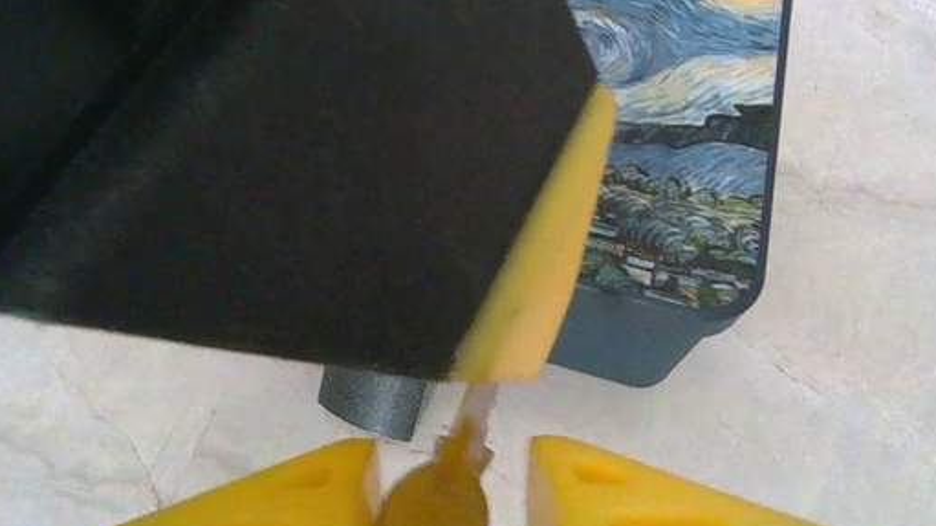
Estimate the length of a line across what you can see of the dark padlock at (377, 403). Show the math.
Real size ≈ 3.2 cm
Edges: (320, 393), (422, 412)
Size in pixels = √((422 - 320)² + (412 - 393)²) = 104 px
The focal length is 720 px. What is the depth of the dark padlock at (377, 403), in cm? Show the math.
Depth = focal length × real size / size in pixels = 720 × 3.2 / 104 = 22.2 cm
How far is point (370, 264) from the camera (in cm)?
5.8
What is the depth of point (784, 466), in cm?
21.6
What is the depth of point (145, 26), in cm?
5.2
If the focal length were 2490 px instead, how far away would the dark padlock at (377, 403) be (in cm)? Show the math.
Depth = focal length × real size / size in pixels = 2490 × 3.2 / 104 = 76.6 cm
